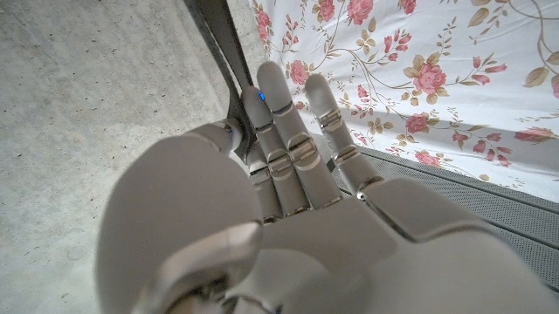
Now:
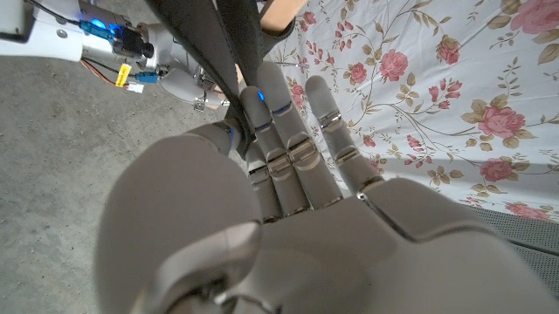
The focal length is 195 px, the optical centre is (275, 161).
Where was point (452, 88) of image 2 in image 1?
[402, 40]
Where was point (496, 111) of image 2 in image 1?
[429, 68]
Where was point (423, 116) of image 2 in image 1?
[374, 66]
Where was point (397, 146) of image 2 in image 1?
[348, 95]
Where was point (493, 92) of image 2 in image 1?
[431, 49]
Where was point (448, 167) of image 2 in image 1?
[384, 119]
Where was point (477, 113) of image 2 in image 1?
[415, 68]
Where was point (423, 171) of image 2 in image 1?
[364, 121]
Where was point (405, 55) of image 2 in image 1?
out of view
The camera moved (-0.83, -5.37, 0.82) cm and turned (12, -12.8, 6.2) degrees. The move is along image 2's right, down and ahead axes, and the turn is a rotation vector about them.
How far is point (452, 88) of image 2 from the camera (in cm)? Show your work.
In image 1: (402, 40)
Lens distortion: small, but non-square pixels can throw off triangulation
Depth by eye: about 38.5 cm
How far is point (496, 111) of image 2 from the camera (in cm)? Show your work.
In image 1: (429, 68)
Lens distortion: small, but non-square pixels can throw off triangulation
Depth by eye: about 35.2 cm
